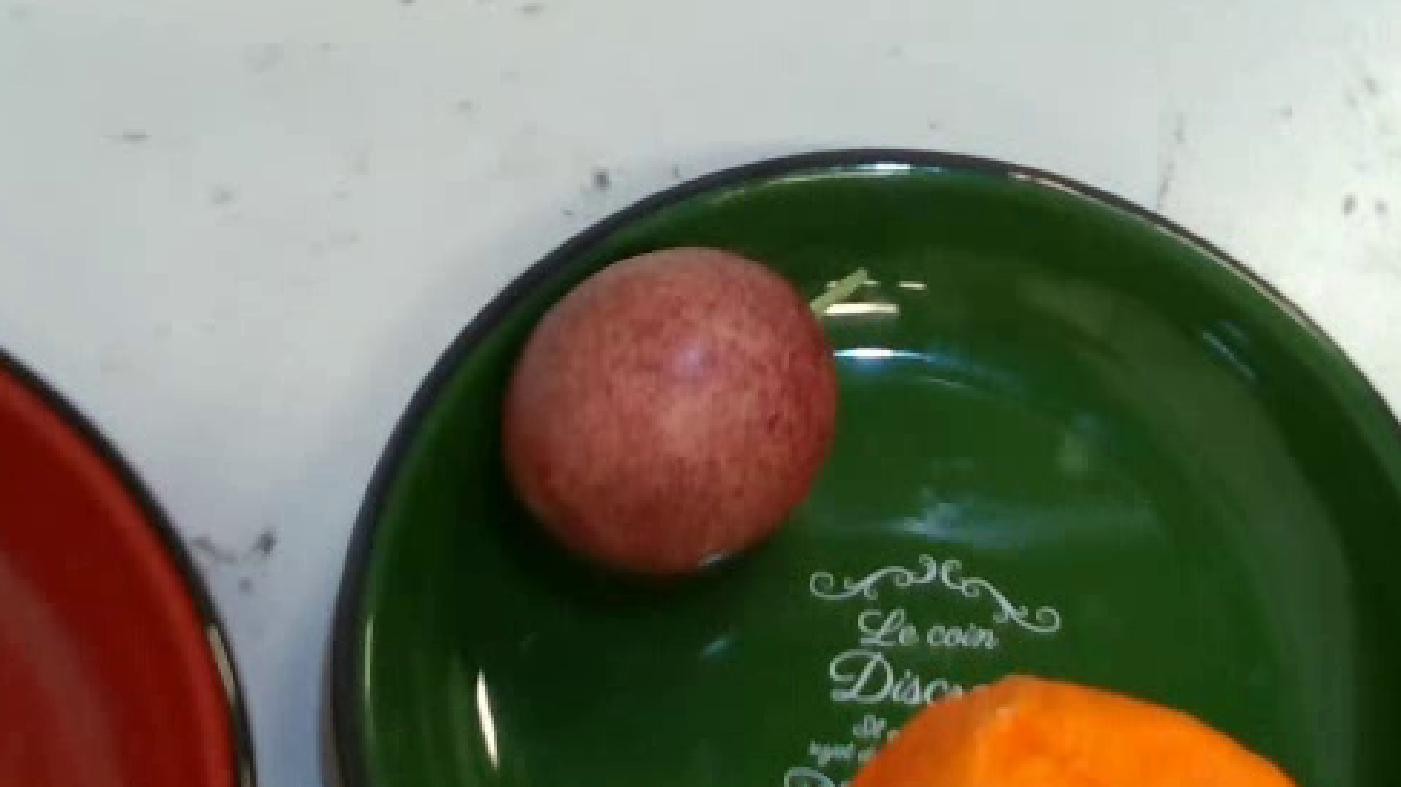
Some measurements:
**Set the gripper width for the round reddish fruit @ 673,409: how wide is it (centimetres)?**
6.3 centimetres.

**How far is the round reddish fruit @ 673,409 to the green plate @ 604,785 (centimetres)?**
7.8 centimetres.

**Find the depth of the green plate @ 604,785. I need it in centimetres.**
34.6 centimetres.

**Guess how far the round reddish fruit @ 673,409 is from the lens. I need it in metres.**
0.317 metres.

